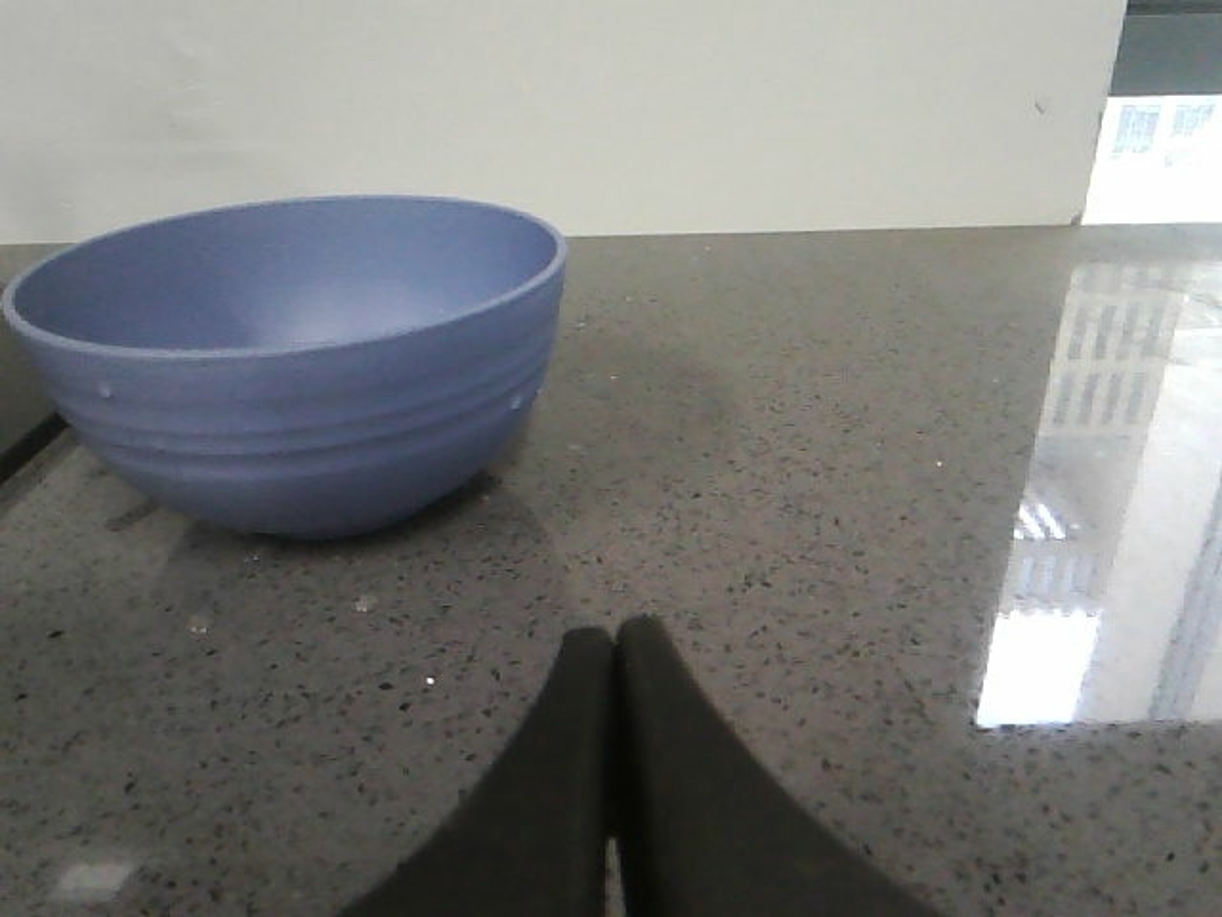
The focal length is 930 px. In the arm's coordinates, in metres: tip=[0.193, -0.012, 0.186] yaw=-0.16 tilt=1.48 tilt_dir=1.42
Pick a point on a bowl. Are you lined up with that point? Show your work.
Bowl: pixel (291, 367)
Spot straight below the gripper: below the image
Offset right in the image ~ -0.071 m
Offset up in the image ~ 0.098 m
Image right, in the arm's axes = (cos(yaw), sin(yaw)) = (cos(-0.16), sin(-0.16)) = (0.987, -0.159)
Image up, in the arm's axes = (-sin(yaw), cos(yaw)) = (0.159, 0.987)
Move = offset right * image right + offset up * image up = -0.071 * (0.987, -0.159) + 0.098 * (0.159, 0.987) = (-0.054, 0.108) m
New position = tip + move = (0.193, -0.012) + (-0.054, 0.108) = (0.139, 0.096) m
Length of the move = sqrt((-0.054)**2 + 0.108**2) = 0.121 m
Lined up (within 0.02 m)? 0.121 >= 0.02, so no
